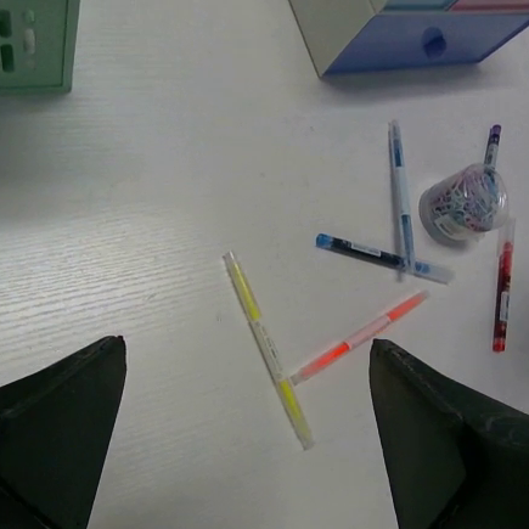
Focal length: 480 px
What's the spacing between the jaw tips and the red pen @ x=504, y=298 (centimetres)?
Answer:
39.2 cm.
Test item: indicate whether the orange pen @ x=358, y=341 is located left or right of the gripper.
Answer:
Right.
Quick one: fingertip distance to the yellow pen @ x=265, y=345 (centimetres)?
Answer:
19.8 cm.
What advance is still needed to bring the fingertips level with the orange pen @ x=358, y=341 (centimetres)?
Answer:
13.3 cm.
